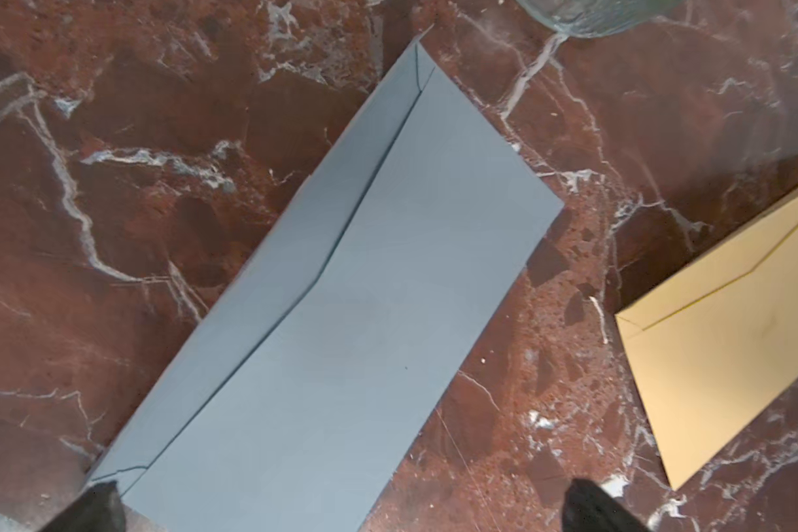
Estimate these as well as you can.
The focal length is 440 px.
the matte tan manila envelope at (734,326) L/R: right
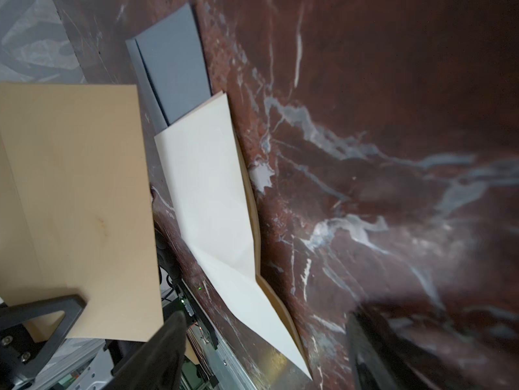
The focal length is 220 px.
the paper at (58,229) L/R: left
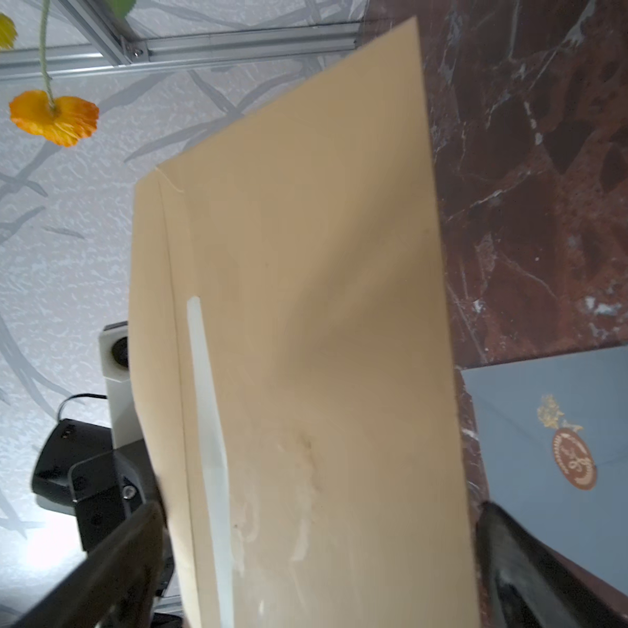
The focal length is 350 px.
the round seal at (574,459) L/R: right
